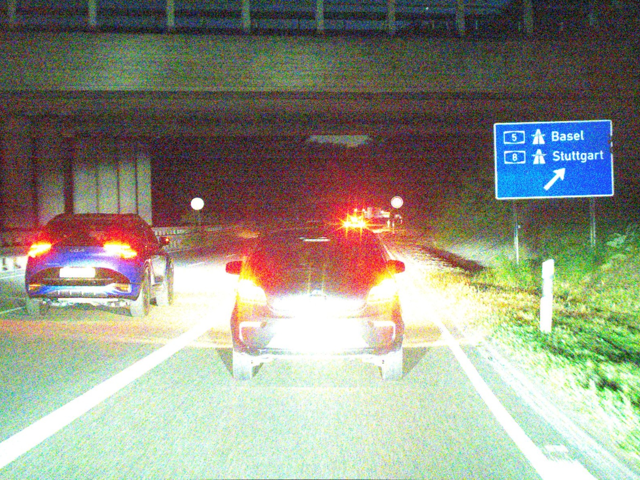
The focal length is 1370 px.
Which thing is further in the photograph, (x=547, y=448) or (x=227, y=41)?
(x=227, y=41)

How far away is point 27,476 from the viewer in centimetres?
798

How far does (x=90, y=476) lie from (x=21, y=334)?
997 centimetres

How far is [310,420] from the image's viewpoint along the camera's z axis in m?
10.4

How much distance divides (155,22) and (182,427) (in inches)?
1031

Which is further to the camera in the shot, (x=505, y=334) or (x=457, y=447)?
(x=505, y=334)

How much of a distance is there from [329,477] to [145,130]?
5840 cm

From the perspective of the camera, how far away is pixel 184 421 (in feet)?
34.0

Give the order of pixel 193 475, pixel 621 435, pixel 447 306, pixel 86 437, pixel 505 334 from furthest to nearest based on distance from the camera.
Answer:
1. pixel 447 306
2. pixel 505 334
3. pixel 86 437
4. pixel 621 435
5. pixel 193 475

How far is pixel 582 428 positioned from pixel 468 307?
12.4 meters

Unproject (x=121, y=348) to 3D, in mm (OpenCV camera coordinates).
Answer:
(-2322, 1255, 15967)

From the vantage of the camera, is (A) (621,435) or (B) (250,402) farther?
(B) (250,402)

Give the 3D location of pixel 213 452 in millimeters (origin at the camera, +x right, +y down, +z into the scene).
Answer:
(-701, 1379, 8967)

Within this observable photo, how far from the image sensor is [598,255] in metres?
30.8

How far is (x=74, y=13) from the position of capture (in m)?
34.5

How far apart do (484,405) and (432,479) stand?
3.26 m

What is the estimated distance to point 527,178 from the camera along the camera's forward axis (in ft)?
103

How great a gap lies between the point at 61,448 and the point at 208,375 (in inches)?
170

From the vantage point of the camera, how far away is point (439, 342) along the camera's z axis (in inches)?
665

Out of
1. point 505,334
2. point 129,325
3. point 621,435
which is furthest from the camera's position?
point 129,325

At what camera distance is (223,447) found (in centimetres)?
907

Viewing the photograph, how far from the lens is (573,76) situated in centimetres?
3758

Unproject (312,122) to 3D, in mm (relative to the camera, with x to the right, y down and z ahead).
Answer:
(-333, -5011, 58734)
